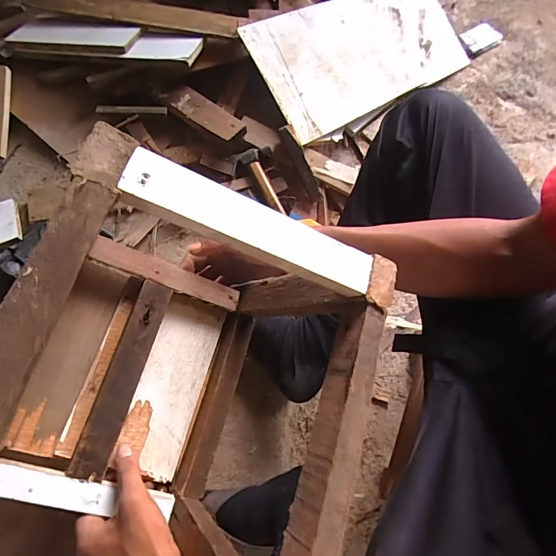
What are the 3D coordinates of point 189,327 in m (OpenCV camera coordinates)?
(-0.103, 0.055, 0.439)

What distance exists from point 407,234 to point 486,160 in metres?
0.177

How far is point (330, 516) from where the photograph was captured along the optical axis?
22.8cm

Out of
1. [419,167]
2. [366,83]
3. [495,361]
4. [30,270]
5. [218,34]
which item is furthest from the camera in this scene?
[366,83]

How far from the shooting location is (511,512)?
1.122ft

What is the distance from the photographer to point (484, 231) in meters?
0.416

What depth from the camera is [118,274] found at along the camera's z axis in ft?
1.340

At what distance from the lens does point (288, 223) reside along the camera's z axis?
9.56 inches

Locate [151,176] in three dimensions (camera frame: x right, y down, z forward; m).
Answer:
(-0.070, -0.056, 0.204)

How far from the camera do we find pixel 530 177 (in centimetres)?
89.3

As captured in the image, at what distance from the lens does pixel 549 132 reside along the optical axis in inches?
37.47

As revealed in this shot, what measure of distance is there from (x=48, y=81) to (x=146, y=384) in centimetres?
73.6

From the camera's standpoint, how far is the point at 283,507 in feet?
1.761

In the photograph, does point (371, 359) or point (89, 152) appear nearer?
point (89, 152)

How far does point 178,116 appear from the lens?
77.0 centimetres

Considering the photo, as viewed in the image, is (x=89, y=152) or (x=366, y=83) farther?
(x=366, y=83)

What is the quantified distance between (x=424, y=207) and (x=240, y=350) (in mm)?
315

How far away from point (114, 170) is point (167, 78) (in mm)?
690

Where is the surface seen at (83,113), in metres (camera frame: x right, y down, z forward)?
(-0.406, -0.343, 0.749)

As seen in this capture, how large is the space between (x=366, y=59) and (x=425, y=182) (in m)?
0.500

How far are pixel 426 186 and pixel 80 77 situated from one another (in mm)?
721

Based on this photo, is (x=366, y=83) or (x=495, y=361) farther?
(x=366, y=83)

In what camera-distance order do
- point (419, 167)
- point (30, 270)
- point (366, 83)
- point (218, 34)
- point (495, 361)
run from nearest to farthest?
point (30, 270)
point (495, 361)
point (419, 167)
point (218, 34)
point (366, 83)
